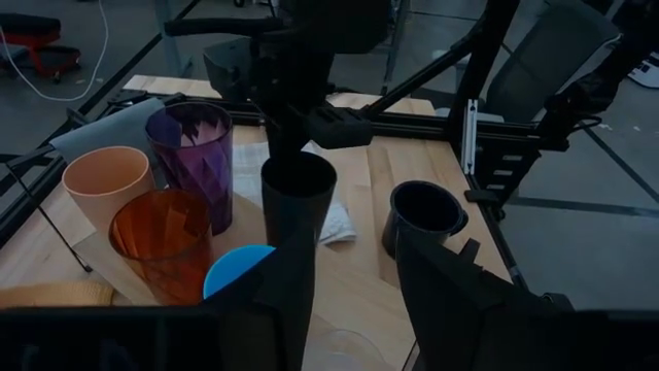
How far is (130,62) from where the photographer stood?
271.5 cm

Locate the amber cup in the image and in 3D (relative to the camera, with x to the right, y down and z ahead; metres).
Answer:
[163, 239], at (-0.190, 0.057, 0.374)

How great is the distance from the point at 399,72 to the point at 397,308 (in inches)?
117.96

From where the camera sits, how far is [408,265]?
0.307 ft

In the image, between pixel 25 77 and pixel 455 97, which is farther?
pixel 25 77

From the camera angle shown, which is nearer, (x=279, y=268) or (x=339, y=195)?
(x=279, y=268)

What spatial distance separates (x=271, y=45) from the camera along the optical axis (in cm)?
25.0

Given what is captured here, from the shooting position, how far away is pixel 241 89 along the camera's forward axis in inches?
10.04

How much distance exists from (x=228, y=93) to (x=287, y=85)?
0.047m

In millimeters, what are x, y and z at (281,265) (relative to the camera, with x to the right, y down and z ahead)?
(-11, 18, 76)

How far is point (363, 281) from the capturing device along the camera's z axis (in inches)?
16.67

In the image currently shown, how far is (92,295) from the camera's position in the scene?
0.403m

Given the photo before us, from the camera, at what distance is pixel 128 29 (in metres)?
3.263

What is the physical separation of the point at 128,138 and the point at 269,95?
0.715 ft

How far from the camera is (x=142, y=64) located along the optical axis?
280.0 cm

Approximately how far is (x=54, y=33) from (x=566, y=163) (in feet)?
12.506

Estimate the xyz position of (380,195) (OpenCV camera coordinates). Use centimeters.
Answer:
(8.9, 1.2, 60.7)
